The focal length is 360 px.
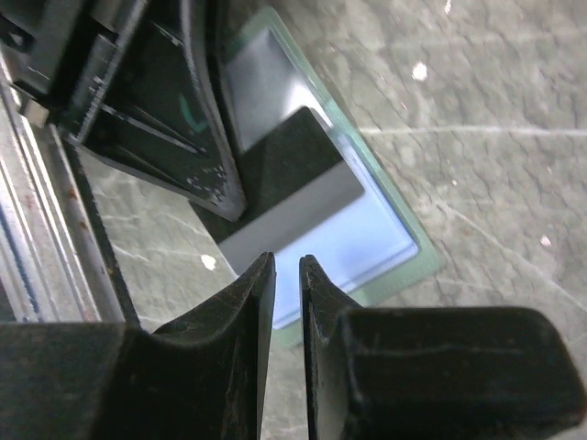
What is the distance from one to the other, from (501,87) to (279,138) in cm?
10.8

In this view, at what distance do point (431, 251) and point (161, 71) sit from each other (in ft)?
0.494

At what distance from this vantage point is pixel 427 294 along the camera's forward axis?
0.607 ft

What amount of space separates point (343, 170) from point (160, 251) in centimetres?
13.4

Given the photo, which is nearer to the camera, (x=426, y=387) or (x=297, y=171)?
(x=426, y=387)

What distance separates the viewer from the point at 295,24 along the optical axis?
187 millimetres

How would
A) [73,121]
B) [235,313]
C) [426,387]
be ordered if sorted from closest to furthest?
[426,387] < [235,313] < [73,121]

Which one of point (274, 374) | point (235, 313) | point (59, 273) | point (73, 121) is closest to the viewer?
point (235, 313)

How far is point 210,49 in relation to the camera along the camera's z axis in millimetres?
171

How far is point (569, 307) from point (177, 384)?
187 mm

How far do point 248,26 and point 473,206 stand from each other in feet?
0.496

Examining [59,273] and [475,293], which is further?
[59,273]

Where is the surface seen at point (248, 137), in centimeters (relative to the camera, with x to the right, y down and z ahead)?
(-3.0, -4.5, 20.4)

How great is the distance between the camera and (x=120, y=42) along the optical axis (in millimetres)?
137

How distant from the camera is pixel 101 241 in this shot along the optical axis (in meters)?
0.265

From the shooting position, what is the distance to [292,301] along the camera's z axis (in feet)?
0.676

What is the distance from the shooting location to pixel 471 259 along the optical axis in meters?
0.176

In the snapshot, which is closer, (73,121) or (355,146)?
(73,121)

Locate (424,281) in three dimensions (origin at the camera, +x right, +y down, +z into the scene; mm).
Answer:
(63, 33, 185)

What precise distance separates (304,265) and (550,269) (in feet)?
0.388

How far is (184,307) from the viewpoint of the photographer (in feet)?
0.780

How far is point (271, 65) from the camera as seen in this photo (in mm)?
194

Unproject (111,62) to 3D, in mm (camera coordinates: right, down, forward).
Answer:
(-74, -60, 139)
